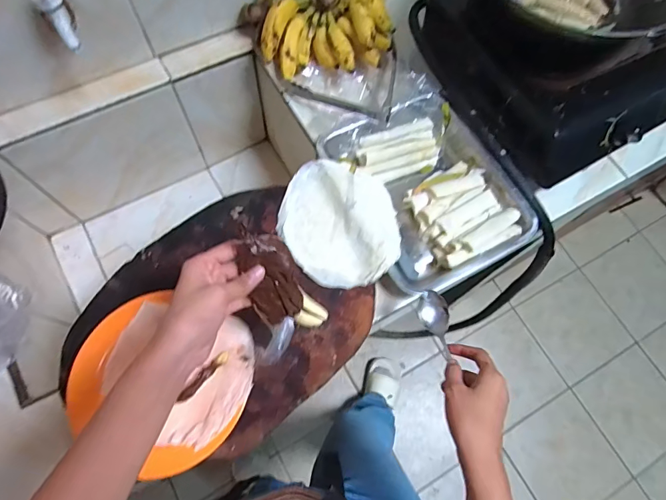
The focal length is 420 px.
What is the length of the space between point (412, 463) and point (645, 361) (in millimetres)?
808

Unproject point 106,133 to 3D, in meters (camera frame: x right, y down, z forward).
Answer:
(-0.409, -0.210, 0.762)

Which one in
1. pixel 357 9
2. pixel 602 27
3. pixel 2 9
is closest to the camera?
pixel 2 9

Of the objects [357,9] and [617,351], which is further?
[617,351]

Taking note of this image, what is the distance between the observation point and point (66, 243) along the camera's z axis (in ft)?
2.928

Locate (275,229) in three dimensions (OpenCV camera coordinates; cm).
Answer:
(-8.5, -3.0, 62.4)

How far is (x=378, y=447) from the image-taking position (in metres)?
0.634

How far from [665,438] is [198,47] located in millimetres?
1637

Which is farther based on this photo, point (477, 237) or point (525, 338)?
point (525, 338)

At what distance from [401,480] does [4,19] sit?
82.3 cm

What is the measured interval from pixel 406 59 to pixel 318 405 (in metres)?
0.987

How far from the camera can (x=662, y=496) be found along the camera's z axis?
1237 millimetres

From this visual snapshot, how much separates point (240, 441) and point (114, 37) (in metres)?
0.636

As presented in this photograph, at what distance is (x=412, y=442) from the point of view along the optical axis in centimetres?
126.3

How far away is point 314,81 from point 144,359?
22.77 inches

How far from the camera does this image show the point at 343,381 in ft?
4.305

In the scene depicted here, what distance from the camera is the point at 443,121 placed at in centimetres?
69.4

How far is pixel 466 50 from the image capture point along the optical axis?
0.700 m

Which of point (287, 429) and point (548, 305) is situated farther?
point (548, 305)

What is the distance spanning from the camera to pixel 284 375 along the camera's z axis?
0.550 meters

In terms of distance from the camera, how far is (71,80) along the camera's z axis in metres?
0.685

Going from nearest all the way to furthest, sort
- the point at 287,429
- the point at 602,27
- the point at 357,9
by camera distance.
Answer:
the point at 602,27 < the point at 357,9 < the point at 287,429

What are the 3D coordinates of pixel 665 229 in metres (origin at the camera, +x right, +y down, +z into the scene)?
(1.158, -0.071, 1.472)
